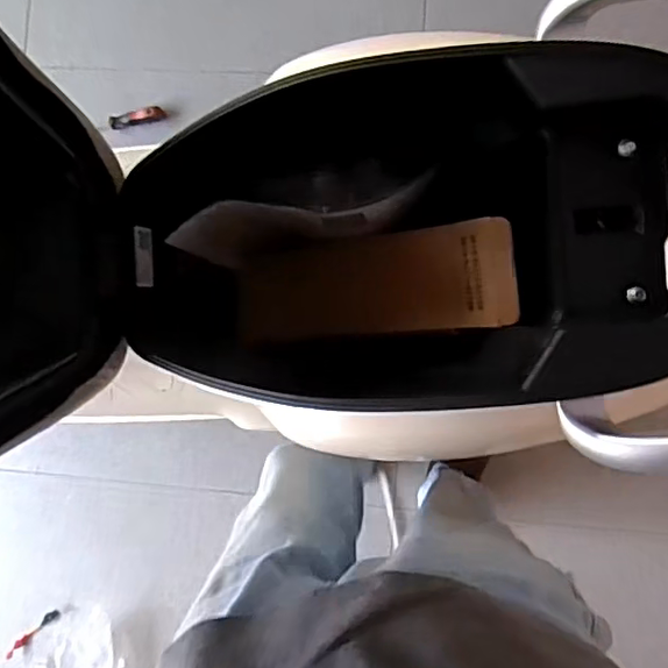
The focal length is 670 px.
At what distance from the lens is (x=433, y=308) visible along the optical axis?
0.68 meters

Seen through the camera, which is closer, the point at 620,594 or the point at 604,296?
the point at 604,296

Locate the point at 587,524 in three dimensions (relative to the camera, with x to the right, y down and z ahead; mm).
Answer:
(454, 339, 1196)

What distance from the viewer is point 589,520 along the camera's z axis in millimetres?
1191

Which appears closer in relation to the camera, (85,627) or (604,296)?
(604,296)

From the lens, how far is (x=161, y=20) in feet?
4.81

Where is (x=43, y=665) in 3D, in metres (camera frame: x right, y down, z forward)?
(-0.564, 0.644, 1.413)

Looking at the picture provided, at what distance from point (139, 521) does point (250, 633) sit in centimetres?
107.9

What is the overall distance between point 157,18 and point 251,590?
1.34m

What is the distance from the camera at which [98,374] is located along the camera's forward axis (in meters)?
0.66

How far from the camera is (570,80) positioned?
49.8 cm

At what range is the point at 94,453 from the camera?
140.2cm

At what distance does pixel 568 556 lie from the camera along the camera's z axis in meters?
1.22

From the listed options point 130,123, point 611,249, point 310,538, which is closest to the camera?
point 611,249

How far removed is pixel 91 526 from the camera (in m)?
1.42

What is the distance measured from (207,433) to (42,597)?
479 mm

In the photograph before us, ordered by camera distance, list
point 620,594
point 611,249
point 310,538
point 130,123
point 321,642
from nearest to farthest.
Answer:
point 321,642, point 611,249, point 310,538, point 620,594, point 130,123

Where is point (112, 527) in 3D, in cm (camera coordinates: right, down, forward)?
(-44.1, 38.5, 141.7)

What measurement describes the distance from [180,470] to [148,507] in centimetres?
10.3

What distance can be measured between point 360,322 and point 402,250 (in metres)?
0.09

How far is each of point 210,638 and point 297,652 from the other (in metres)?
0.06

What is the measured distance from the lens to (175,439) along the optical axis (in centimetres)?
137.8

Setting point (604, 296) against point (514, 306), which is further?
point (514, 306)
